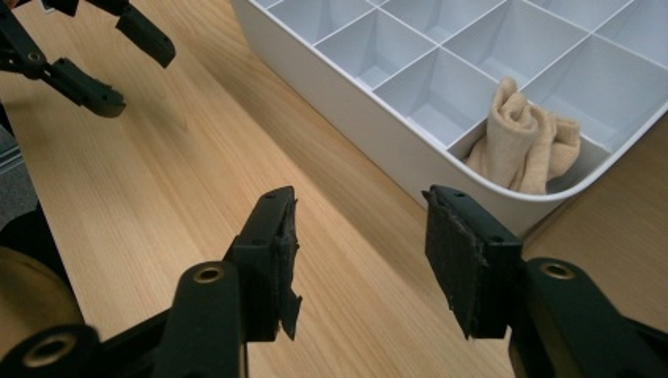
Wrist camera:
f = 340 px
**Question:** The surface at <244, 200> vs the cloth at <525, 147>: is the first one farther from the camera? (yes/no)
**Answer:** Yes.

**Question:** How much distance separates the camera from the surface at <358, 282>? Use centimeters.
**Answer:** Approx. 21.8 centimeters.

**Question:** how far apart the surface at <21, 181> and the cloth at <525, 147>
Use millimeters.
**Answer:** Approx. 1597 millimeters.

